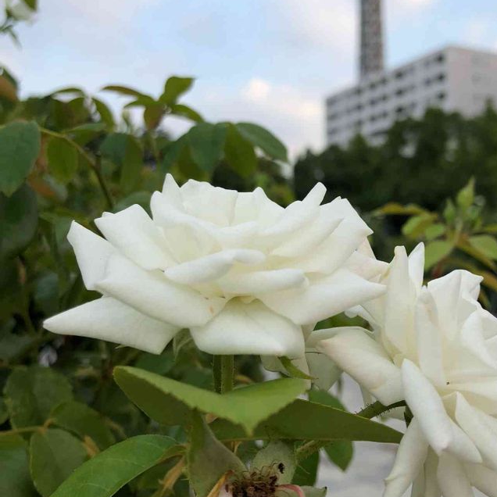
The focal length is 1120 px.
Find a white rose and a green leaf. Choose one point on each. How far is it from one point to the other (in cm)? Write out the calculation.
White rose: at (218, 271), depth ≈ 33.5 cm
Green leaf: at (205, 401), depth ≈ 32.1 cm
Gap across the image ≈ 3.6 cm
Depth gap = 33.5 - 32.1 = 1.4 cm
Total distance = √(gap across the image² + depth gap²) = √(3.6² + 1.4²) = 3.9 cm
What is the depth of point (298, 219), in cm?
34.9
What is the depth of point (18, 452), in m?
0.477
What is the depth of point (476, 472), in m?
0.359
